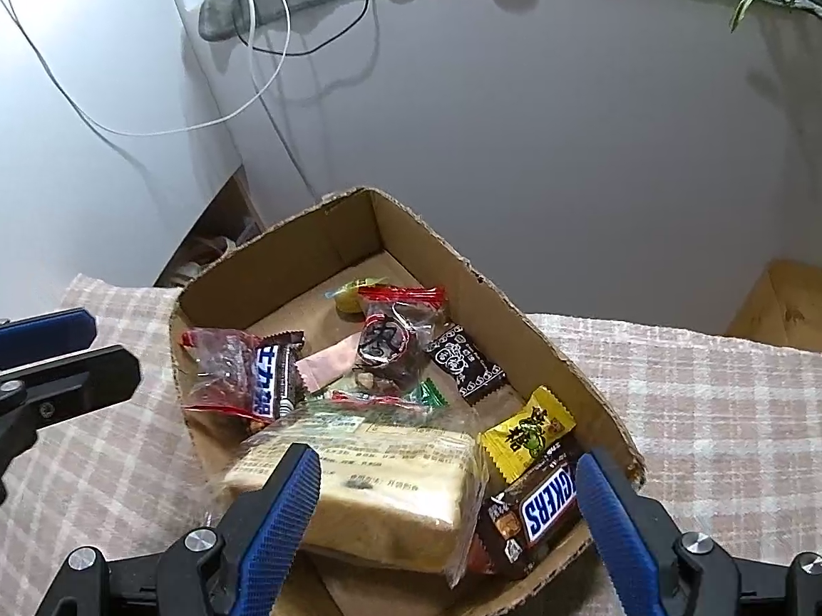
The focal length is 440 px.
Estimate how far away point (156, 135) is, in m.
0.491
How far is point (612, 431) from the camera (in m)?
0.185
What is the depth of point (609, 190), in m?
0.605
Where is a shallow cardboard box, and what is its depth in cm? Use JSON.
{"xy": [273, 283], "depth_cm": 30.1}
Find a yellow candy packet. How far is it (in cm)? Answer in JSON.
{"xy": [515, 444], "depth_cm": 21.0}
